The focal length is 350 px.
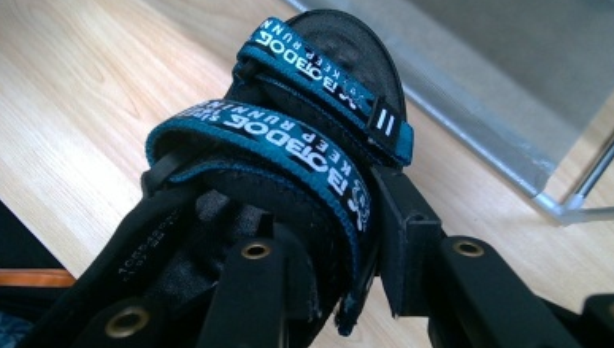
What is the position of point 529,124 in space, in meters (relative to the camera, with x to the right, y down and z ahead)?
(0.199, -0.044, 0.302)

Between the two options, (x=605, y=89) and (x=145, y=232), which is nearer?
(x=145, y=232)

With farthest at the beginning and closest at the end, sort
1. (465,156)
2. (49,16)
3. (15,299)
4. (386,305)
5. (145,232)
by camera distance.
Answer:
(15,299)
(49,16)
(465,156)
(386,305)
(145,232)

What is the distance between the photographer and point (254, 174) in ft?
0.274

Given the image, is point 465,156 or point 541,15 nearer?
point 465,156

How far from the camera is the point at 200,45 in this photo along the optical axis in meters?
0.315

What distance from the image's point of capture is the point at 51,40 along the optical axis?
314mm

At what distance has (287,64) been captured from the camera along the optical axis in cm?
9.7

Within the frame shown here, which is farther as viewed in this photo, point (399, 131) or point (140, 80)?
point (140, 80)

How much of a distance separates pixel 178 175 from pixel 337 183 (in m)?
0.041

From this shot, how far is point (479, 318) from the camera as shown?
0.052 meters

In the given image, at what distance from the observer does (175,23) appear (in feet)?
1.044

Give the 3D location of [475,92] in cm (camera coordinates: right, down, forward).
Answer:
(15.2, -7.3, 30.7)

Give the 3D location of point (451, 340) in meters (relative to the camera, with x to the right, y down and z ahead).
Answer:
(0.027, 0.031, 0.063)

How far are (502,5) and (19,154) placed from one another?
455 millimetres

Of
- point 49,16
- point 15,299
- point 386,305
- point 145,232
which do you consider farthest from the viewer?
point 15,299

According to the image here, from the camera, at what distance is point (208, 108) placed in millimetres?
88

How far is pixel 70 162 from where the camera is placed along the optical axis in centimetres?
29.4

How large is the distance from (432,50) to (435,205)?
144 millimetres

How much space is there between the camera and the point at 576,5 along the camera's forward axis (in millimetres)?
321

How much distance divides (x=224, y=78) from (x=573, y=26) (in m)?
0.331

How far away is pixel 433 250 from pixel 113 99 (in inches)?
12.42

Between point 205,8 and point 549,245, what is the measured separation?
1.211 ft
